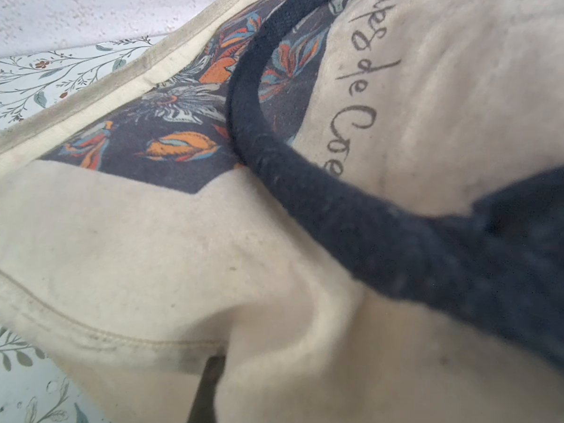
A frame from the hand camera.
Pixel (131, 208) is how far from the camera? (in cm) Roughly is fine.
approx. 9 centimeters

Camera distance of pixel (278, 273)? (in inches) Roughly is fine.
approx. 3 inches

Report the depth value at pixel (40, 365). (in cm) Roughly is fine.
approx. 19 centimeters

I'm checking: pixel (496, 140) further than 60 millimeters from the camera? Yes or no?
yes

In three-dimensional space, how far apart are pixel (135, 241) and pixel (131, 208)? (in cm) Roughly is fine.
approx. 1 centimeter

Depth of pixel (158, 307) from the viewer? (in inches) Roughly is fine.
approx. 3 inches

